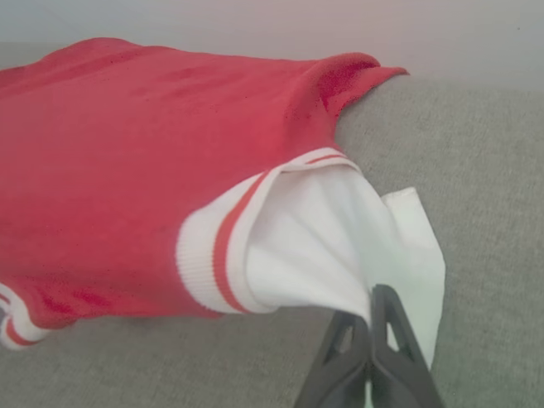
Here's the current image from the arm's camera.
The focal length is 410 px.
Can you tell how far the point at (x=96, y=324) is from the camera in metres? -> 0.238 m
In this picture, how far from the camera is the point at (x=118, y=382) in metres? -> 0.214 m
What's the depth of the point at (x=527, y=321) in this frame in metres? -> 0.176 m
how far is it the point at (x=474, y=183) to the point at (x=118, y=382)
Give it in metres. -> 0.223 m
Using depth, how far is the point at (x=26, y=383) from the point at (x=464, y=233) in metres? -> 0.243 m
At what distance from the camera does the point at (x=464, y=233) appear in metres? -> 0.215 m
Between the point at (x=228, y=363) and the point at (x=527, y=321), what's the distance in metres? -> 0.148 m
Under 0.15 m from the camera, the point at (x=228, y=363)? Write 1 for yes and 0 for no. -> 0
